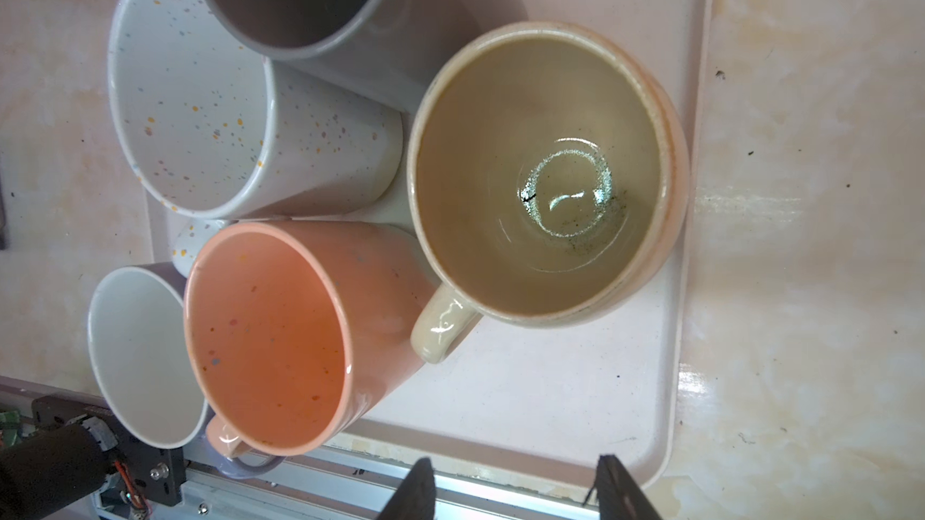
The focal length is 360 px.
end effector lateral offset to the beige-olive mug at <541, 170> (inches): right by 0.6
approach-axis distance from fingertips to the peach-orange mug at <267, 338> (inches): 3.5
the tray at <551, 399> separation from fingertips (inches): 4.8
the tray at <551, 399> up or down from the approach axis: down
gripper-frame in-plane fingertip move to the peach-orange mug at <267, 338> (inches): left by 4.9 / down by 0.9
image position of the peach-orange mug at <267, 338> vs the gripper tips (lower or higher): higher
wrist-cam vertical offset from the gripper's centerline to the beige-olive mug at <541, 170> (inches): up by 1.9
